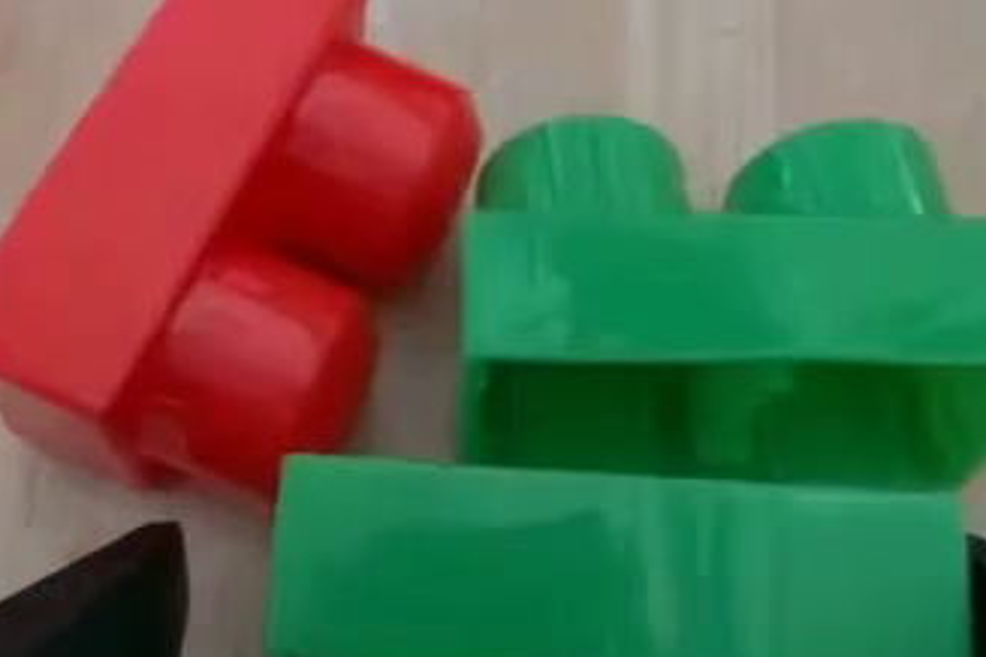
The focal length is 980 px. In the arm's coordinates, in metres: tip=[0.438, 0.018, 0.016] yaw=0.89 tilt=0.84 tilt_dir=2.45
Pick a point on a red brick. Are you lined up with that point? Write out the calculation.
Red brick: at (200, 197)
Going straight down, the gripper lands at: (556, 567)
Offset right in the image: about -0.038 m
Offset up in the image: about 0.031 m
Image right, in the arm's axes = (cos(yaw), sin(yaw)) = (cos(0.89), sin(0.89)) = (0.629, 0.777)
Image up, in the arm's axes = (-sin(yaw), cos(yaw)) = (-0.777, 0.629)
Move = offset right * image right + offset up * image up = -0.038 * (0.629, 0.777) + 0.031 * (-0.777, 0.629) = (-0.048, -0.010) m
Target = tip + move = (0.438, 0.018) + (-0.048, -0.010) = (0.390, 0.008) m
Length of the move = sqrt((-0.048)^2 + (-0.010)^2) = 0.049 m
Lined up (within 0.02 m)? 0.049 >= 0.02, so no
